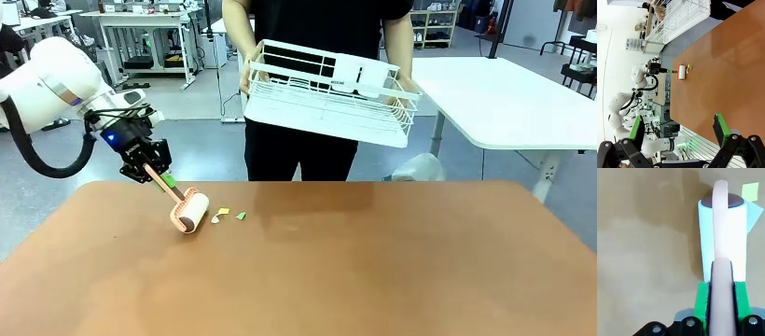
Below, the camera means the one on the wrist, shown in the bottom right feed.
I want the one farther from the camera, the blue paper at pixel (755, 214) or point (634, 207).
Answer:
the blue paper at pixel (755, 214)
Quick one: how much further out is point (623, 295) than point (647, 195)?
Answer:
~29 millimeters
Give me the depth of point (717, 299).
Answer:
~126 millimeters
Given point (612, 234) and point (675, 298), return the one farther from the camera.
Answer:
point (675, 298)
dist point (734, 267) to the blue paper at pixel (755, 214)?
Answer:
~93 millimeters
